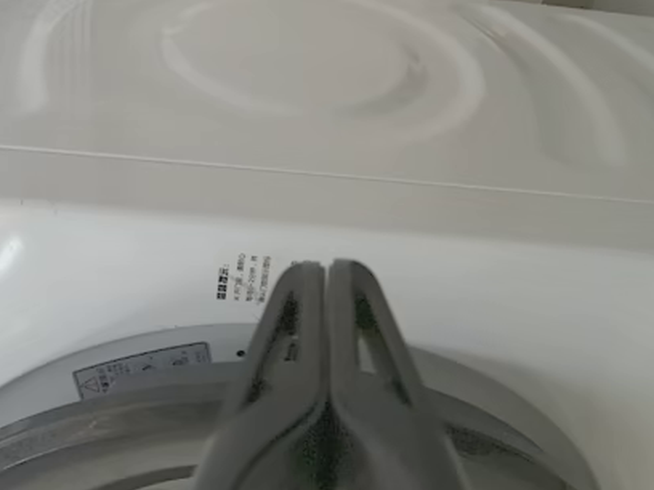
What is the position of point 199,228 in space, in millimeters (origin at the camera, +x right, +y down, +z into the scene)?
(-63, -8, 384)

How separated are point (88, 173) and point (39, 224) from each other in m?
0.039

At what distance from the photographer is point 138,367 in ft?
1.330

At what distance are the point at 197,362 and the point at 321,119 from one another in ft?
0.575

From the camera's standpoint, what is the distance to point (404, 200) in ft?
1.372

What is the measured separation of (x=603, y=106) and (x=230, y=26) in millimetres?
290

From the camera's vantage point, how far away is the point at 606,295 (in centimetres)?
42.1

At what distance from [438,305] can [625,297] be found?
0.101 m

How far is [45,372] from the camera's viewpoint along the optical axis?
423mm

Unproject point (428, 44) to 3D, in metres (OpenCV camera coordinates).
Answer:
(0.082, -0.165, 0.644)

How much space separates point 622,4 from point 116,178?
87.3 cm

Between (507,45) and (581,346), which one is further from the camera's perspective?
(507,45)

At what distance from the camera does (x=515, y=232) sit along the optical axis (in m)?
0.408

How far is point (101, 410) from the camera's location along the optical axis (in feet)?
1.274

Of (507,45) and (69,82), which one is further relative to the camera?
(507,45)

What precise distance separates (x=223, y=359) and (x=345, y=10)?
0.392m

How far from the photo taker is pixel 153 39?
1.878 ft

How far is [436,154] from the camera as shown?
0.470 meters

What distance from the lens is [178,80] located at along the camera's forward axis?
0.512 meters

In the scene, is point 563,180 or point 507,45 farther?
point 507,45

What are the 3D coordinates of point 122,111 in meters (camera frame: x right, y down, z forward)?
(-0.123, -0.080, 0.464)
